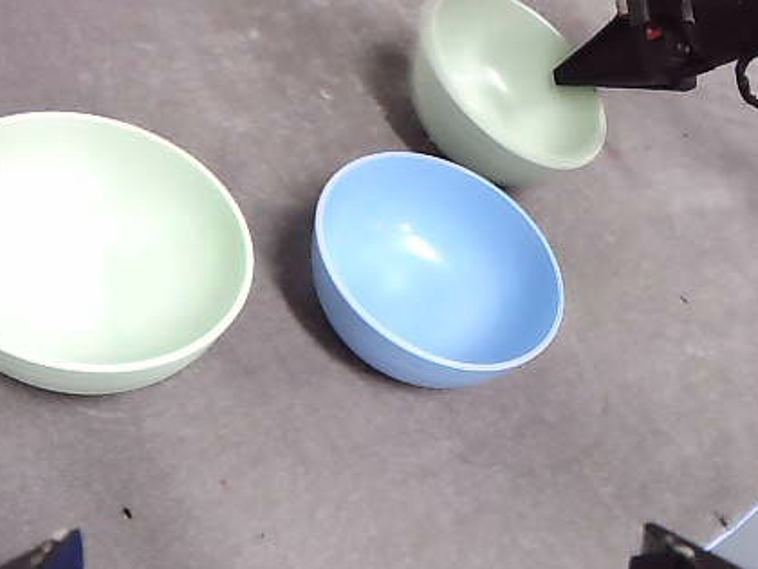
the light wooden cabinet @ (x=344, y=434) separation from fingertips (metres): Light wooden cabinet not visible.
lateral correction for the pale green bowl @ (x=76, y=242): left
